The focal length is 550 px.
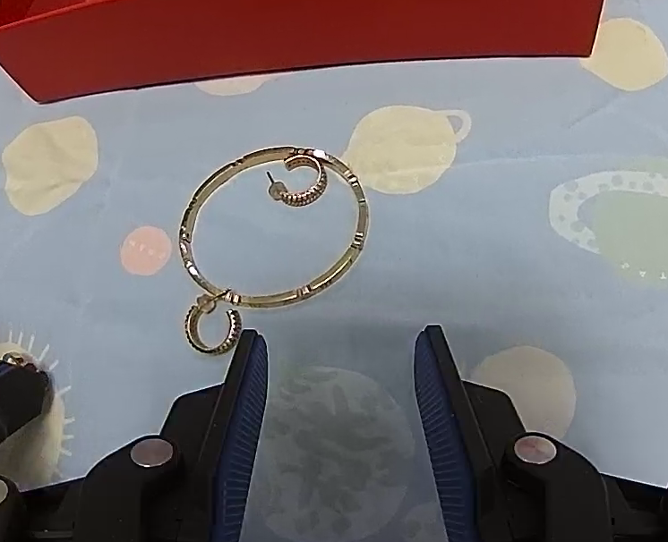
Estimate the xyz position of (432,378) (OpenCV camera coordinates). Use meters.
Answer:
(0.019, 0.021, 0.107)

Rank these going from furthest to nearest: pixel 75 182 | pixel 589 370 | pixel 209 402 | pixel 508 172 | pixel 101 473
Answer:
pixel 75 182, pixel 508 172, pixel 589 370, pixel 209 402, pixel 101 473

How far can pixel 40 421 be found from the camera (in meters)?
0.169

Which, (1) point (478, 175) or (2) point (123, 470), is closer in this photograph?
(2) point (123, 470)

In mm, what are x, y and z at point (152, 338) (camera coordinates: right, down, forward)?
(-57, 22, 170)

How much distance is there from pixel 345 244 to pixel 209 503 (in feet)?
0.338

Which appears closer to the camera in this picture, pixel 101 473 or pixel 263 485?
pixel 101 473

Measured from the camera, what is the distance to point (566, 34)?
0.161 meters

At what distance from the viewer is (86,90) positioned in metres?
0.215

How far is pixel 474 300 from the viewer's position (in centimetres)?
15.1

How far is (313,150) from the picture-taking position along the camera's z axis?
181 mm

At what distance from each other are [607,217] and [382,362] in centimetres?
7.8

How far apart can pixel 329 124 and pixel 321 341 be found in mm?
74

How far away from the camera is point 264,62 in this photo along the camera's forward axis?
0.192 m

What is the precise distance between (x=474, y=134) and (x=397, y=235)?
42mm

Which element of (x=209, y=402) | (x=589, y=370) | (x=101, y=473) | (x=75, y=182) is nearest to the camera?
(x=101, y=473)

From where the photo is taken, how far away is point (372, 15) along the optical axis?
165 millimetres

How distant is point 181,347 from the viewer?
0.548 ft

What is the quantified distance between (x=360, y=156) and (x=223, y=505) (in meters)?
0.125

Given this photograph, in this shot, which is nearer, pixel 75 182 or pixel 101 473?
pixel 101 473

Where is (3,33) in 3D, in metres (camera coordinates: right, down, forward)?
(-0.134, -0.091, 0.179)

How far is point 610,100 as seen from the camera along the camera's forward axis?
0.162 metres

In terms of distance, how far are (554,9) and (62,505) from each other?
18.1 cm
